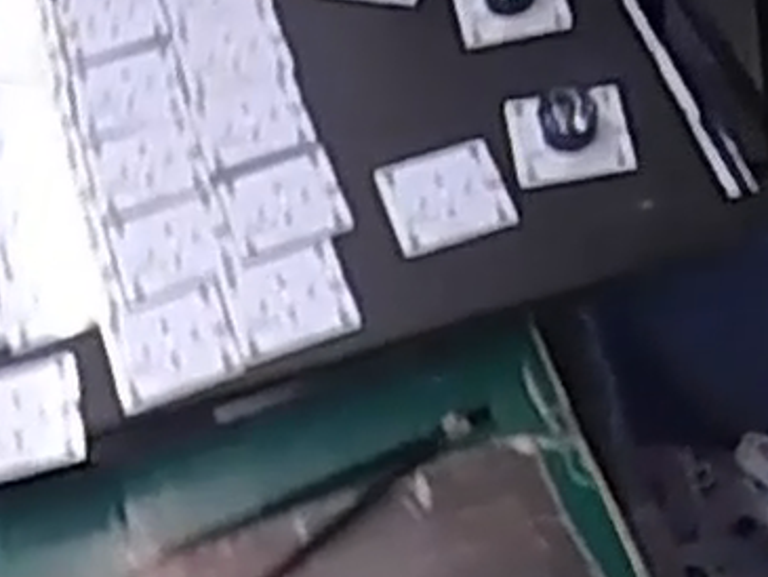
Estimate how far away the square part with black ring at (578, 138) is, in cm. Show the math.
Endpoints: (510, 147), (629, 125)
Real size: about 4.6 cm
Apparent size = sqrt((629 - 510)^2 + (147 - 125)^2) = 121 px
Focal length: about 1600 px
Distance from the camera = focal length * real size / apparent size = 1600 * 4.6 / 121 = 60.8 cm
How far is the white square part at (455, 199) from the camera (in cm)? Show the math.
Endpoints: (386, 217), (504, 178)
Real size: about 4.7 cm
Apparent size = sqrt((504 - 386)^2 + (217 - 178)^2) = 124 px
Distance from the camera = focal length * real size / apparent size = 1600 * 4.7 / 124 = 60.6 cm
